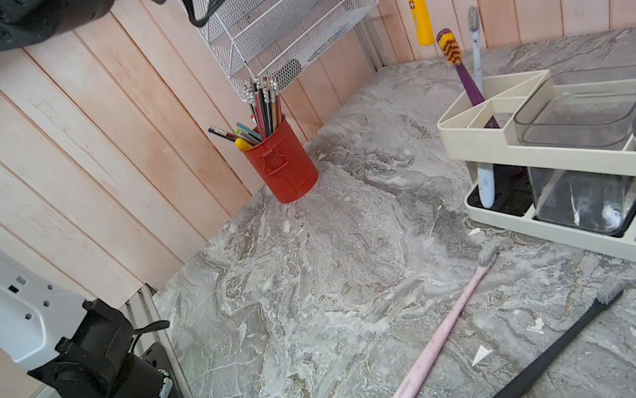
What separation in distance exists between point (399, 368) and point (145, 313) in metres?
0.511

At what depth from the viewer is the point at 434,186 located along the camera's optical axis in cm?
46.8

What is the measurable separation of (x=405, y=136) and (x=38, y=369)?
55.1 cm

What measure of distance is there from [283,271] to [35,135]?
459 millimetres

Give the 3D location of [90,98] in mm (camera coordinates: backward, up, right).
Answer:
(-641, 158, -387)

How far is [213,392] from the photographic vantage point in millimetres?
418

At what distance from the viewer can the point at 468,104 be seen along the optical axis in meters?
0.362

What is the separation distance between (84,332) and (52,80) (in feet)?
1.397

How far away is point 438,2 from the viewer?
0.751m

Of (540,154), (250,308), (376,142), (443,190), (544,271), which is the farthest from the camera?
(376,142)

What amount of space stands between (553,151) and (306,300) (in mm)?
307

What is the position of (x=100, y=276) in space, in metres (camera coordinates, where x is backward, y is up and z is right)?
(-0.689, -0.140, -0.412)

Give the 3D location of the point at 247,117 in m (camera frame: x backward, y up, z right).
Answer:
(-0.791, 0.161, -0.150)

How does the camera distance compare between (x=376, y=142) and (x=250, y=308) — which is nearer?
(x=250, y=308)

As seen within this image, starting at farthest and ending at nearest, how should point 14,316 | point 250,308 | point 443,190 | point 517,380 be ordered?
point 250,308, point 443,190, point 14,316, point 517,380

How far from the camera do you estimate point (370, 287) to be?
0.402m

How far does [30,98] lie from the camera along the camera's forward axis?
59.9 cm

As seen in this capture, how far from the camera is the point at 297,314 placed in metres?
0.436

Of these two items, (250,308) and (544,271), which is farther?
(250,308)

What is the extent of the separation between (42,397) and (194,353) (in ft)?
1.189

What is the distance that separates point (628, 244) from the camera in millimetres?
264

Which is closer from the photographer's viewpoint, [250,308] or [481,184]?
[481,184]

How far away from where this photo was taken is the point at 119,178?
68.1 centimetres
